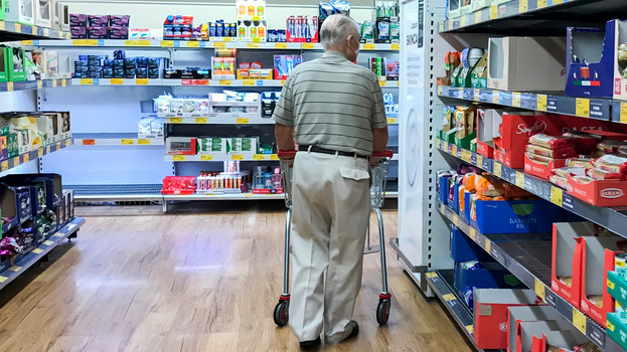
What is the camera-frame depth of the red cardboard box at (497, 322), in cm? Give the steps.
Edges: (473, 301), (540, 301)
Actual size across the view ~ 31.1 cm
Size in pixels = 540 - 473 = 67 px
Focal length ~ 610 px
Distance = focal length * actual size / size in pixels = 610 * 31.1 / 67 = 283.1 cm
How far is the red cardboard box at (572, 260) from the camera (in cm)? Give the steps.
Edges: (579, 222), (577, 308)
Actual size across the view ~ 32.4 cm
Size in pixels = sqrt((579 - 577)**2 + (308 - 222)**2) = 86 px
Distance = focal length * actual size / size in pixels = 610 * 32.4 / 86 = 229.8 cm
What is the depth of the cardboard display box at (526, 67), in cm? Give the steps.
Edges: (487, 64), (566, 64)
Actual size across the view ~ 35.9 cm
Size in pixels = 566 - 487 = 79 px
Distance = focal length * actual size / size in pixels = 610 * 35.9 / 79 = 277.2 cm
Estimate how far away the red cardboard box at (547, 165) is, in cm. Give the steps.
Edges: (524, 158), (565, 164)
Actual size across the view ~ 16.4 cm
Size in pixels = sqrt((565 - 524)**2 + (164 - 158)**2) = 41 px
Distance = focal length * actual size / size in pixels = 610 * 16.4 / 41 = 244.0 cm
